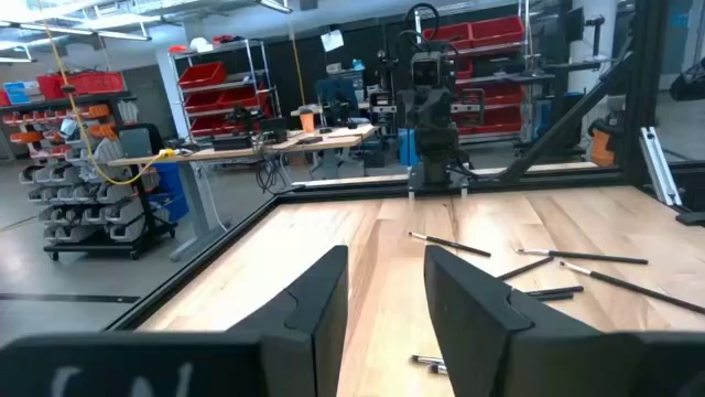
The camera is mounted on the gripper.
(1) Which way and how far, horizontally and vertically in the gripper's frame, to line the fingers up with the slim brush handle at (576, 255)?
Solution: 27.5 cm to the right; 16.6 cm down
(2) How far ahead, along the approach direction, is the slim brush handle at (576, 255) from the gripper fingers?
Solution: 31.2 cm
